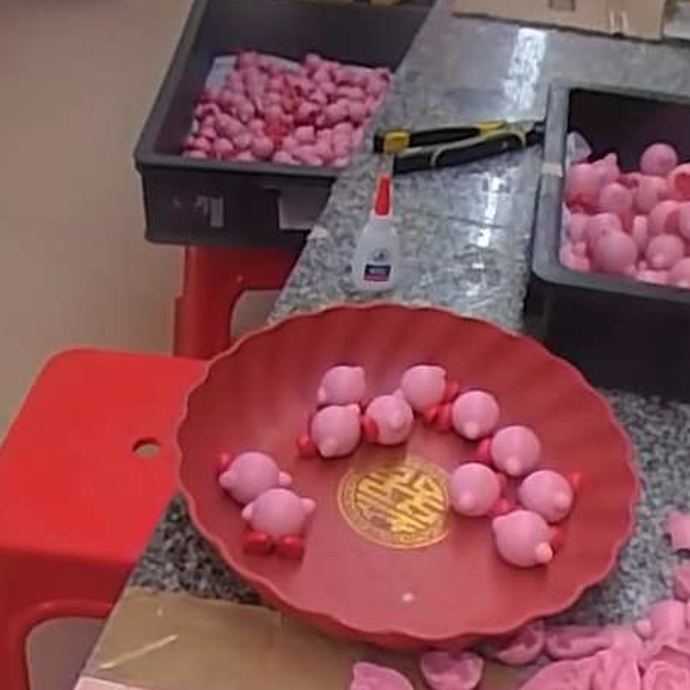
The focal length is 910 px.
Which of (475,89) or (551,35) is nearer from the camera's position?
(475,89)

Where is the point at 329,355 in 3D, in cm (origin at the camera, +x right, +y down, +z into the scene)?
(-1.0, 0.7, 57.2)

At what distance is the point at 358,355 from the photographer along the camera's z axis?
573mm

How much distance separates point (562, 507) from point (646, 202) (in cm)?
28.7

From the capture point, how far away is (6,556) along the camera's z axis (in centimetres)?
76.1

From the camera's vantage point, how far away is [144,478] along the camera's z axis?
848 millimetres

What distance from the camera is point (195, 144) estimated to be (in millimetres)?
1209

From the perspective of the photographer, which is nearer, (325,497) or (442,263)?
(325,497)

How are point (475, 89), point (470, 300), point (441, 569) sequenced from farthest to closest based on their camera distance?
point (475, 89) > point (470, 300) > point (441, 569)

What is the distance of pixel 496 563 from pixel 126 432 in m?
0.496

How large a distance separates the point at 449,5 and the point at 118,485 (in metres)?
0.694

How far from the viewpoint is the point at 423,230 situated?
73.8 centimetres

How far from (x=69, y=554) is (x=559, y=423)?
1.456 ft

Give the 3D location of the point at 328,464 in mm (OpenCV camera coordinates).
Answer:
(-10, 69, 519)

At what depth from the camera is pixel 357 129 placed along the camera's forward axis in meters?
1.279

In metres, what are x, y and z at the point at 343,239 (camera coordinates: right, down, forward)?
(-0.001, -0.082, 0.708)

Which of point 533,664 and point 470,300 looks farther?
point 470,300

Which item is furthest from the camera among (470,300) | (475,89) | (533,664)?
(475,89)

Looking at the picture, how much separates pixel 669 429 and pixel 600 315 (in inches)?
3.47

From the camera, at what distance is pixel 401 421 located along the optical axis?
523 mm

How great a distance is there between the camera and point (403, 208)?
0.755 meters

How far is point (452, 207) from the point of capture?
0.764 m

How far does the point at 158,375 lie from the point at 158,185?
244 millimetres
